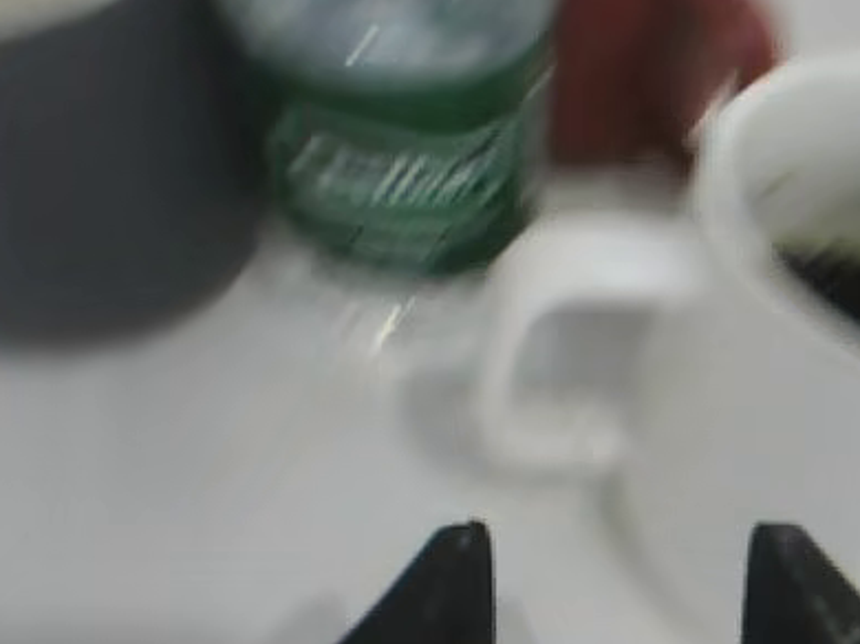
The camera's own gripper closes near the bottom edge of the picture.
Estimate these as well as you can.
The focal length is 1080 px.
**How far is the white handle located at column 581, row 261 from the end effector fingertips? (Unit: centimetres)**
The Euclidean distance from the gripper fingertips to the white handle located at column 581, row 261 is 6.6 centimetres.

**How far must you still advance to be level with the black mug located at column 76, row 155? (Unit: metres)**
The axial distance from the jaws to the black mug located at column 76, row 155 is 0.090 metres.

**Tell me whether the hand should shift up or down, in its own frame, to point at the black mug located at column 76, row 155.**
For pointing at the black mug located at column 76, row 155, the required vertical shift in gripper coordinates is up.

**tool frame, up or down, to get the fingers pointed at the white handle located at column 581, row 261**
To aim directly at the white handle located at column 581, row 261, the end effector must shift, in its own frame, up.

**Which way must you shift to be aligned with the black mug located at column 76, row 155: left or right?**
The lateral correction needed for the black mug located at column 76, row 155 is to the left.

